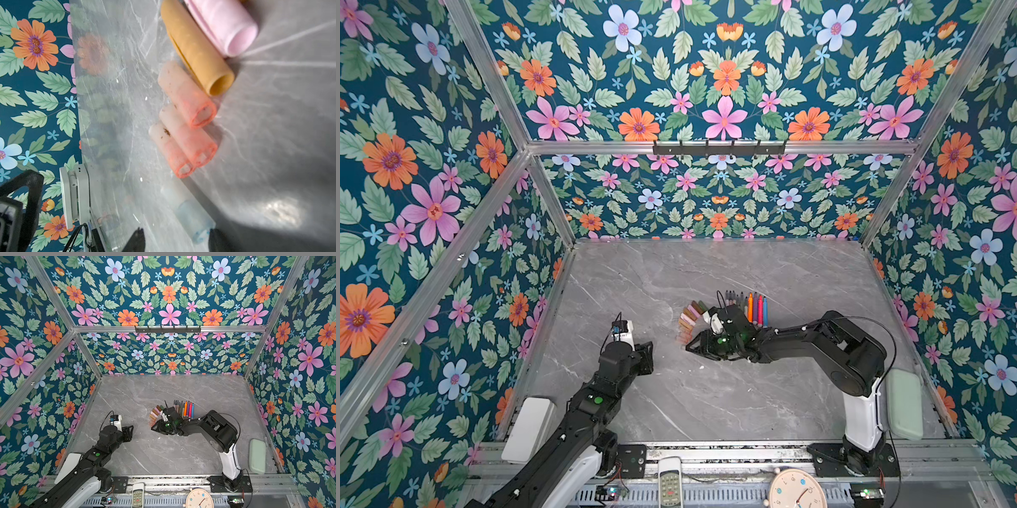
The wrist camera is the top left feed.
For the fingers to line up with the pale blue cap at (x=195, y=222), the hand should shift 12 millimeters to the right.
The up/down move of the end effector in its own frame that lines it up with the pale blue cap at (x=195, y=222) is 7 millimeters up.
